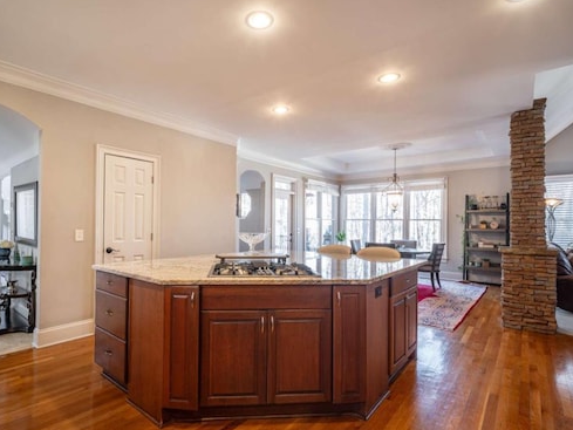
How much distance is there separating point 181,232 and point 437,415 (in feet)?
11.5

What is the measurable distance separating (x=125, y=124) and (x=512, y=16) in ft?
12.3

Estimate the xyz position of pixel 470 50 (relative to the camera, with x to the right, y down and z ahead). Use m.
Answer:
(1.49, -1.35, 2.89)

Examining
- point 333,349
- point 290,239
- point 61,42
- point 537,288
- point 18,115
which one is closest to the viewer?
point 333,349

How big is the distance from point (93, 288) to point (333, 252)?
2781mm

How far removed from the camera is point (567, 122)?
680cm

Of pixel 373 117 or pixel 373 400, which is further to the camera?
pixel 373 117

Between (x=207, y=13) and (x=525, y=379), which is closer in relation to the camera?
(x=207, y=13)

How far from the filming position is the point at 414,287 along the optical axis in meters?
3.03

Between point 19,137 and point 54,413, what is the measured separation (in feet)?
11.0

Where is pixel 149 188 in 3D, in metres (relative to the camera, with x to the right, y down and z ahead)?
(-1.76, -0.34, 4.07)

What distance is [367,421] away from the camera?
84.5 inches

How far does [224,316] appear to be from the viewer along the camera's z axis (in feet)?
6.64

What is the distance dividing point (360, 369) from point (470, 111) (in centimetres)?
374

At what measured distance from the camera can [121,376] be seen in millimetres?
2249

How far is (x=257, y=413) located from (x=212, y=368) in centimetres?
43

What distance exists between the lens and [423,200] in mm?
8412

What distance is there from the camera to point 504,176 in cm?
748

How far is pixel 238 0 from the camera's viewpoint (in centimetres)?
213

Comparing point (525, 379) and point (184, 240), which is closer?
point (525, 379)

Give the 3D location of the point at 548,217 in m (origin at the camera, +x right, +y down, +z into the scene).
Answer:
(5.33, 0.06, 7.29)

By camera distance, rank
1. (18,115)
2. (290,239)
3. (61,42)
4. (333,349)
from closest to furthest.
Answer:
1. (333,349)
2. (61,42)
3. (18,115)
4. (290,239)

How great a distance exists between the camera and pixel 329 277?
7.14 feet
